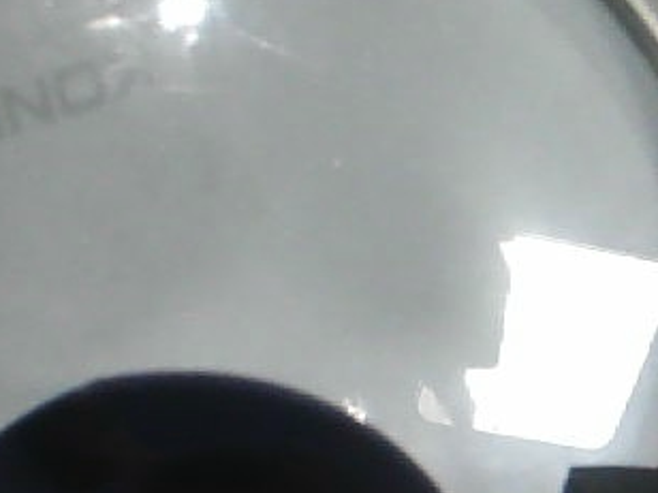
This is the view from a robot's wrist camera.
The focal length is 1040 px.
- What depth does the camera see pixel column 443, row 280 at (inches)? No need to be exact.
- Somewhere near 6 inches.
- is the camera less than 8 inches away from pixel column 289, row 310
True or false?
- true
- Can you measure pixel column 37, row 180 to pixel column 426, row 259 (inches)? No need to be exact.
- About 2 inches.
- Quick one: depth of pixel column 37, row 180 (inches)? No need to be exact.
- About 6 inches.
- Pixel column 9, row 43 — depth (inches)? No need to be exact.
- It's roughly 5 inches from the lens.
